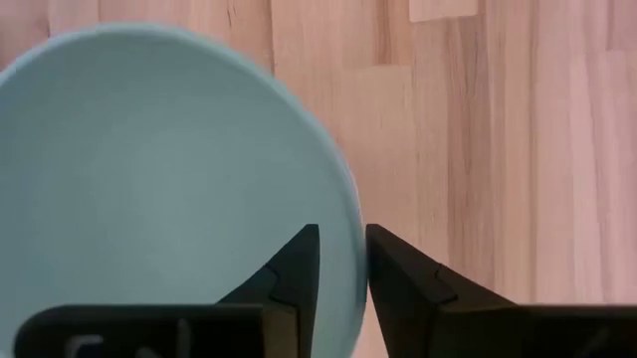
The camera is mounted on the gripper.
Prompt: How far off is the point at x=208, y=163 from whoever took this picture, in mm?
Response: ~135 mm

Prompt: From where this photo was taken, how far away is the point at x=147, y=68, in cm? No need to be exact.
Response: ~12 cm

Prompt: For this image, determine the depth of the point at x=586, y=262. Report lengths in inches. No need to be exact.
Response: ~8 in

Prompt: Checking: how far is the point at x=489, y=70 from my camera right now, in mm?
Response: ~201 mm

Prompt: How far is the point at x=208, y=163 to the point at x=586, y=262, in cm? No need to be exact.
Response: ~23 cm

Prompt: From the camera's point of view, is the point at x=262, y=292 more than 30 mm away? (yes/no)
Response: yes

